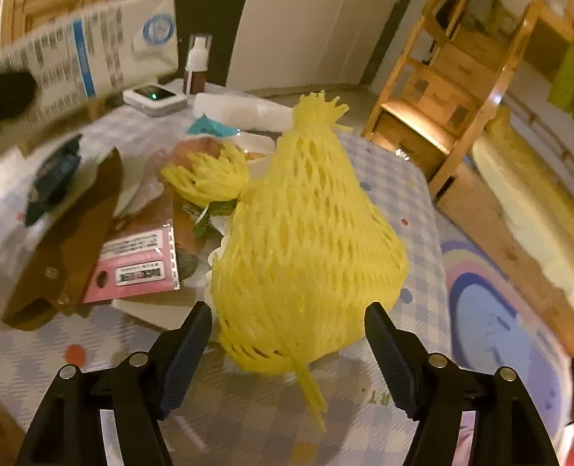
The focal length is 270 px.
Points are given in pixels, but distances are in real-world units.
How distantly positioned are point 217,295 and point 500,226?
132.9 centimetres

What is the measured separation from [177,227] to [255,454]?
13.1cm

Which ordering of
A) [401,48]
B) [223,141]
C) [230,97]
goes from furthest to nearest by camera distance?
1. [401,48]
2. [230,97]
3. [223,141]

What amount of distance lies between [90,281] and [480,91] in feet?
6.629

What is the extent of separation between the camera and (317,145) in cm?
13.3

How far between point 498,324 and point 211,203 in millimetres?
1180

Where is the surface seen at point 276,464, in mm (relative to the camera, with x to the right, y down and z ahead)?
(-5, 122, 100)

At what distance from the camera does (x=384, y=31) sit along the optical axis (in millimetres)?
1733

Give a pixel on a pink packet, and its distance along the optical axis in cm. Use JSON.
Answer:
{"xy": [137, 265], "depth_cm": 12.2}

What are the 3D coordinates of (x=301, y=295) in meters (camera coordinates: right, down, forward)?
(0.006, 0.026, 0.105)

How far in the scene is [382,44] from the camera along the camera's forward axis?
1.866m

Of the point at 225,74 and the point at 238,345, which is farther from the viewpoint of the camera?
the point at 225,74

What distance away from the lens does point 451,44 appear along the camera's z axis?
3.842 feet

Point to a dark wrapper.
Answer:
(52, 179)

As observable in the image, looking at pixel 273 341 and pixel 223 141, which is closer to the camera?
pixel 273 341

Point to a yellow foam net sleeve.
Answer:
(306, 249)

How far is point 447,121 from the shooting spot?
1206 millimetres

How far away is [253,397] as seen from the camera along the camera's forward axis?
0.406 feet

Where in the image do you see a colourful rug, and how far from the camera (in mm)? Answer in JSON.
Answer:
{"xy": [498, 312], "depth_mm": 828}

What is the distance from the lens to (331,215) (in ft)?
0.410

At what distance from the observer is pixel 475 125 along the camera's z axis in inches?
33.87
